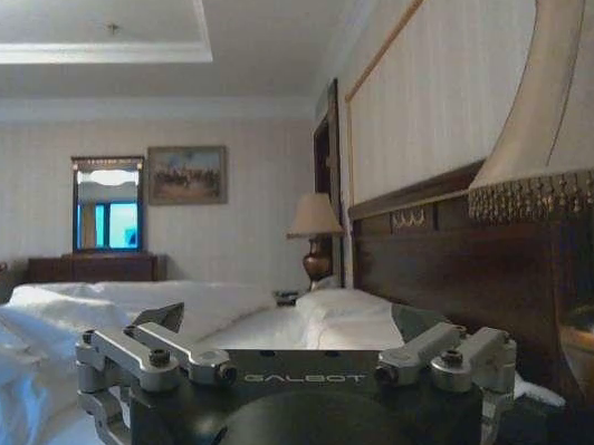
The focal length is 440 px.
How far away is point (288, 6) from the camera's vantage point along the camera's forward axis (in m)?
2.832

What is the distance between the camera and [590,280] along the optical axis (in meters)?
0.936

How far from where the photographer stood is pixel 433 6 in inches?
66.08

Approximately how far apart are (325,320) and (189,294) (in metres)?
0.575

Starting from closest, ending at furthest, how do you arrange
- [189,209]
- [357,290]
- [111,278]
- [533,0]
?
[533,0]
[357,290]
[111,278]
[189,209]

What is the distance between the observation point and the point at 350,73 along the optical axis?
3063 millimetres

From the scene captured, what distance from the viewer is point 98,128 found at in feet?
14.274

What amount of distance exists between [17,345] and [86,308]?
0.687ft

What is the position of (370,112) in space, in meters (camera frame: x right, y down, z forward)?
(0.423, -0.645, 2.558)

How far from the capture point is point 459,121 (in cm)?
149.3

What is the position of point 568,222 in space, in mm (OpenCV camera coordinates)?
(569, -1, 950)

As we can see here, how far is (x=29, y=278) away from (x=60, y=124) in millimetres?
1611

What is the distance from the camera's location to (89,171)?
428.6cm

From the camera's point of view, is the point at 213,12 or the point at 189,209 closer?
the point at 213,12

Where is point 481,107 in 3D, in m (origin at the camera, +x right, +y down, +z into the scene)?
(0.561, -0.351, 1.355)

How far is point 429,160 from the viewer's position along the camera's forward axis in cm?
175.1

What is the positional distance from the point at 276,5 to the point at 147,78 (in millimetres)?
1643

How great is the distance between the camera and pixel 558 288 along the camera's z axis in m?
0.998

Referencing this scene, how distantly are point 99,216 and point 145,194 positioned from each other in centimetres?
50.7

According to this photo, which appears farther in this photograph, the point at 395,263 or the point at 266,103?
the point at 266,103

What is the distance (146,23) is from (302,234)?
193.3 centimetres

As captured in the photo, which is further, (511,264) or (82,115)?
(82,115)

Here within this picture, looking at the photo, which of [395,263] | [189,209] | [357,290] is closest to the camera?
[395,263]
